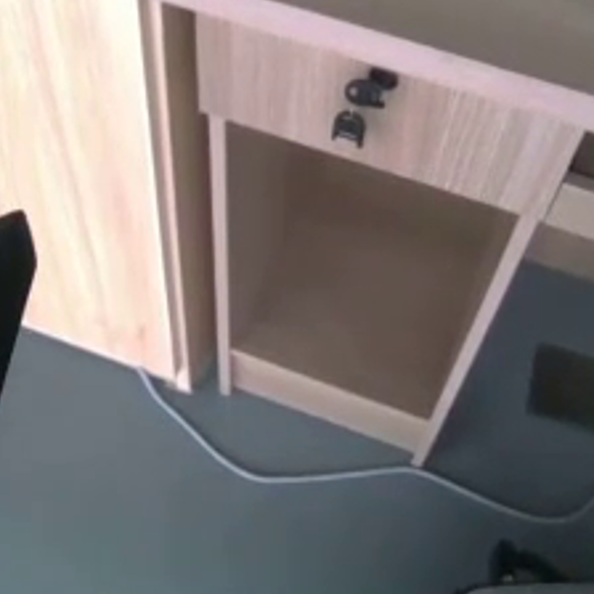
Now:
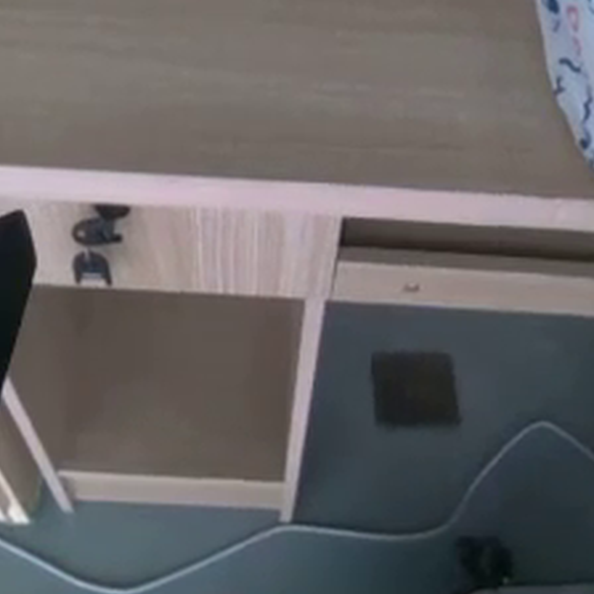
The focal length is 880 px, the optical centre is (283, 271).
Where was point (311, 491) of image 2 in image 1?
[447, 448]
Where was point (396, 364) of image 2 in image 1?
[559, 361]
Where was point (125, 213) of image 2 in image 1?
[393, 85]
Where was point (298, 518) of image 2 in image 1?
[428, 466]
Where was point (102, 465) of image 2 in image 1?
[271, 355]
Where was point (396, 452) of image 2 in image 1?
[539, 437]
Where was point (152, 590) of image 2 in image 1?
[280, 484]
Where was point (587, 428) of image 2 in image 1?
out of view
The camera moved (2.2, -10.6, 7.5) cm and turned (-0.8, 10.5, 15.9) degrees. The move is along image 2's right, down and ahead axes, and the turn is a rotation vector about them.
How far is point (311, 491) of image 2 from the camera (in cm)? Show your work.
In image 1: (447, 448)
Lens distortion: small
With the camera's turn undone = (447, 448) rotated by (0.8, -10.5, -15.9) degrees = (325, 403)
Shift in y = 403 - 491 = -88 px
Pixels from centre = 403 - 271 = 132 px
Depth = (focal length · move down - pixels from centre · move ahead) / shift = (880 · (-10.6) - 132 · 7.5) / (-88) = (-9328 - 990) / (-88) = -10318 / (-88) = 117.2 cm
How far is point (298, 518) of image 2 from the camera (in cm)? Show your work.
In image 1: (428, 466)
Lens distortion: small
With the camera's turn undone = (428, 466) rotated by (0.8, -10.5, -15.9) degrees = (312, 426)
Shift in y = 426 - 518 = -92 px
Pixels from centre = 426 - 271 = 155 px
Depth = (focal length · move down - pixels from centre · move ahead) / shift = (880 · (-10.6) - 155 · 7.5) / (-92) = (-9328 - 1162.5) / (-92) = -10490.5 / (-92) = 114.0 cm
